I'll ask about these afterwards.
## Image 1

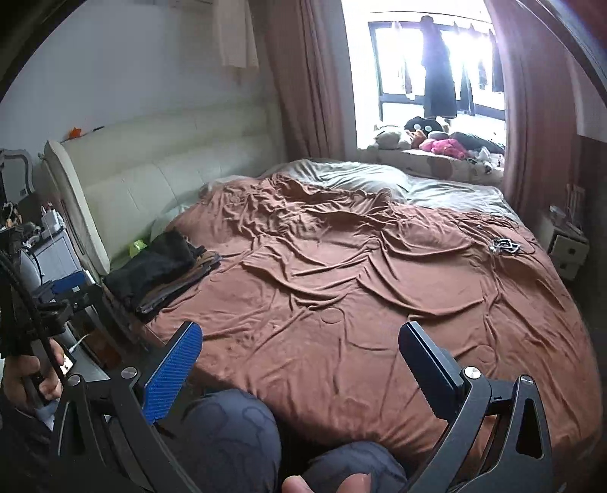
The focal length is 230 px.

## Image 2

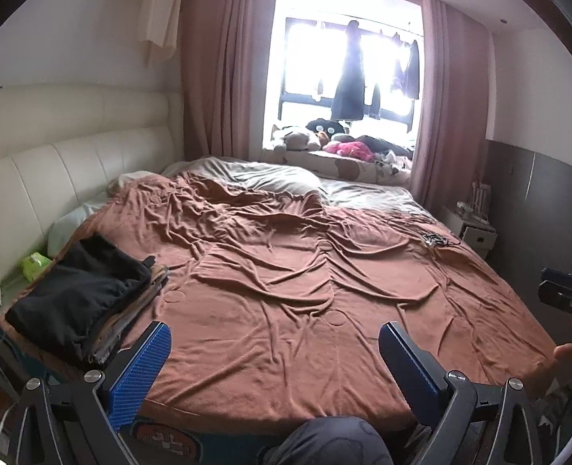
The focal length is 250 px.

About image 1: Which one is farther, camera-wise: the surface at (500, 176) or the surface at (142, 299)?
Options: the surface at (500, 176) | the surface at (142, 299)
the surface at (500, 176)
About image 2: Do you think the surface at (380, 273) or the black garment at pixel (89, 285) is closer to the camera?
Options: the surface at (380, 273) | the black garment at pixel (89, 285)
the black garment at pixel (89, 285)
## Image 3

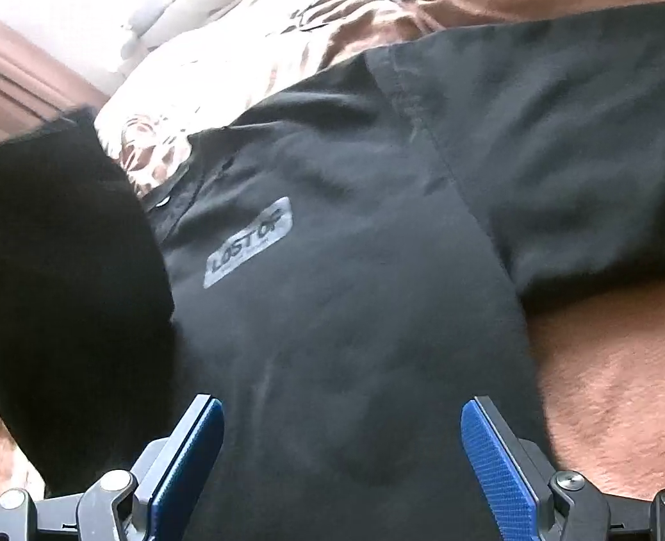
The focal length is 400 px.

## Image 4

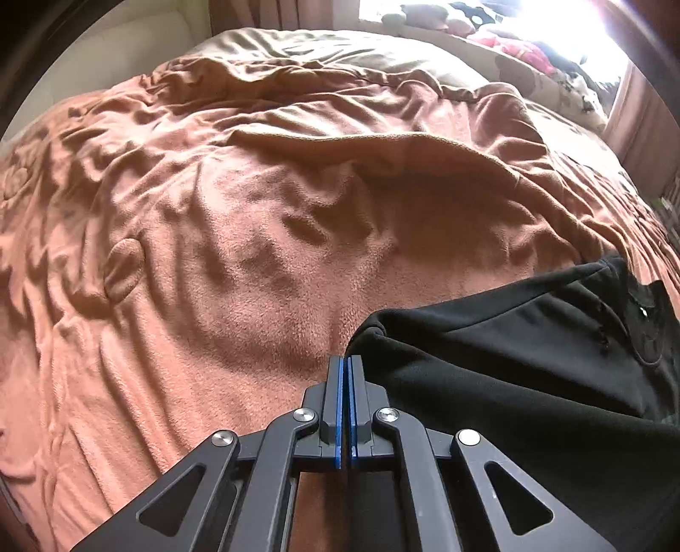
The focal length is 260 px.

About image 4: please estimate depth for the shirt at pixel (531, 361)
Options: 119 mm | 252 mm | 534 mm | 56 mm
119 mm
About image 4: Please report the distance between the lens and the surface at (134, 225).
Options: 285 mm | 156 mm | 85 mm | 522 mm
156 mm
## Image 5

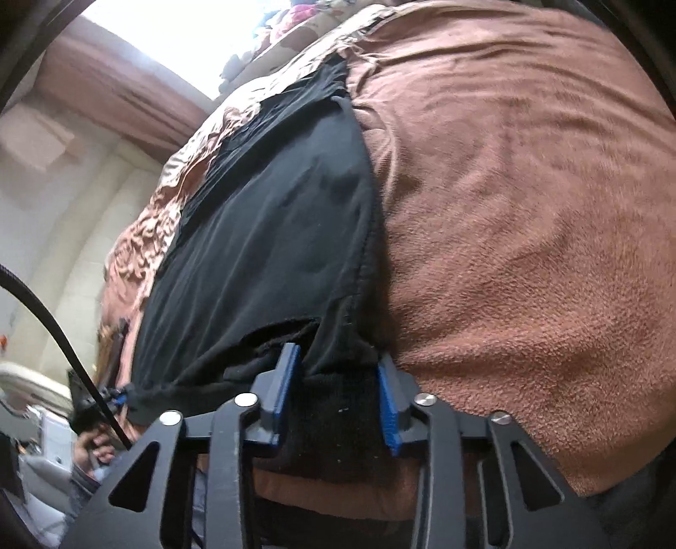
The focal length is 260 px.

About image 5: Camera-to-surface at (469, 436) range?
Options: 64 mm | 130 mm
64 mm
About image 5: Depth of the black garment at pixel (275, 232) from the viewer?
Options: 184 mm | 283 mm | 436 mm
184 mm
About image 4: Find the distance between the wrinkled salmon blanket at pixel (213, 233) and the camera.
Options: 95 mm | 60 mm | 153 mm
153 mm
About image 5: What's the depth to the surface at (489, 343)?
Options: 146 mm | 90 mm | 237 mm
90 mm
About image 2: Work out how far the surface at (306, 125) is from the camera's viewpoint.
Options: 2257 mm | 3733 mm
2257 mm
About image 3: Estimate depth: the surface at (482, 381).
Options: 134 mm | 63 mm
134 mm
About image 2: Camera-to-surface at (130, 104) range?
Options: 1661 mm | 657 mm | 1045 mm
1045 mm
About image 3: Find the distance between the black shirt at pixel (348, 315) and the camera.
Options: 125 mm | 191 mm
191 mm
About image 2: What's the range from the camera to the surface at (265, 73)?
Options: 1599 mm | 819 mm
1599 mm
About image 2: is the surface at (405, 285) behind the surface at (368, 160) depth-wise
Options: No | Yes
No
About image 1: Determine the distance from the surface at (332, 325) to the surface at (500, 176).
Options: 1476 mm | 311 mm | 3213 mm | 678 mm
1476 mm
